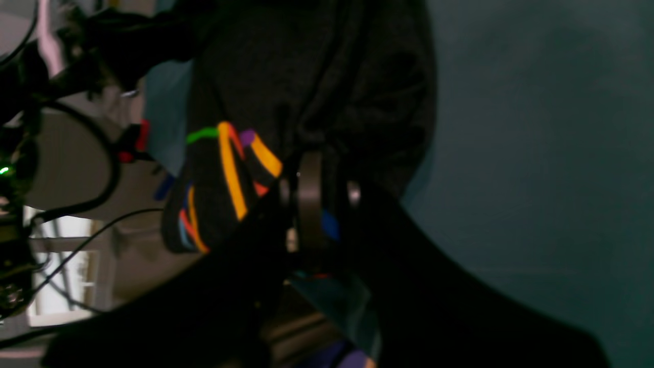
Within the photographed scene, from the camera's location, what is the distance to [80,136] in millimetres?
1083

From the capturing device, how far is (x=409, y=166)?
0.144 metres

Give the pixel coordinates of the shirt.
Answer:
(307, 77)

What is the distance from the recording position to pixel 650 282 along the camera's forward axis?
8.9 centimetres

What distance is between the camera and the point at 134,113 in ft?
2.010

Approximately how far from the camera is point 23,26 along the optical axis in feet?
3.895
